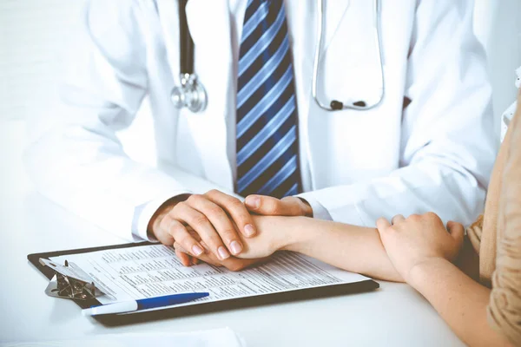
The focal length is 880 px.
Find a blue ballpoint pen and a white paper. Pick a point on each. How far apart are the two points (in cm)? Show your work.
Blue ballpoint pen: at (143, 304), depth ≈ 84.3 cm
White paper: at (202, 276), depth ≈ 94.8 cm
Gap across the image ≈ 5.2 cm
Depth gap = 94.8 - 84.3 = 10.5 cm
Distance = √(gap across the image² + depth gap²) = √(5.2² + 10.5²) = 11.7 cm
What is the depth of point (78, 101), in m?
1.355
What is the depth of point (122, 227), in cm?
111.3
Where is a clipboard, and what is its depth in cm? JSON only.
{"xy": [199, 307], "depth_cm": 84.6}
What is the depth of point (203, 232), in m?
0.996
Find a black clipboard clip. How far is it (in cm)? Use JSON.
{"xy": [69, 282], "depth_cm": 88.8}
